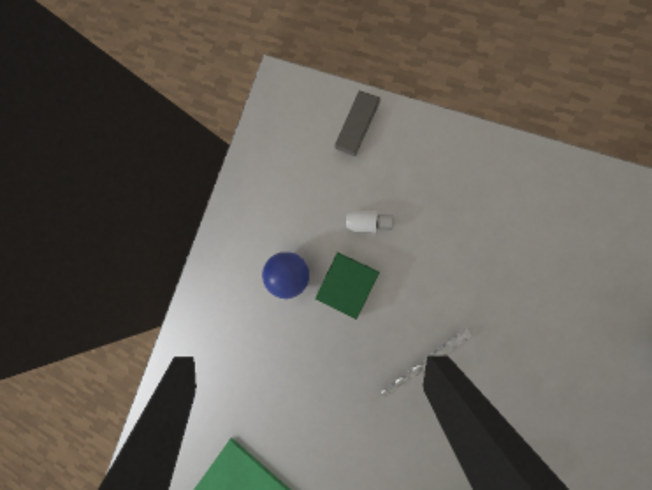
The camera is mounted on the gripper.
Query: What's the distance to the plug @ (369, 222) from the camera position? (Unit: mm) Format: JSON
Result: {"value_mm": 306}
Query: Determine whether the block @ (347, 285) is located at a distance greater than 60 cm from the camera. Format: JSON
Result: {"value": false}
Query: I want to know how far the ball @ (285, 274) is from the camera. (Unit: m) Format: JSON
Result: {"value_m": 0.291}
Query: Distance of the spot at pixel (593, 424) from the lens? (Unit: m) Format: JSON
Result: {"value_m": 0.299}
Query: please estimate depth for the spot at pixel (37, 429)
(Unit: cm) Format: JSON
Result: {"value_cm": 122.0}
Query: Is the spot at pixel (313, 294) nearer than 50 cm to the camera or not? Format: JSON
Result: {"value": true}
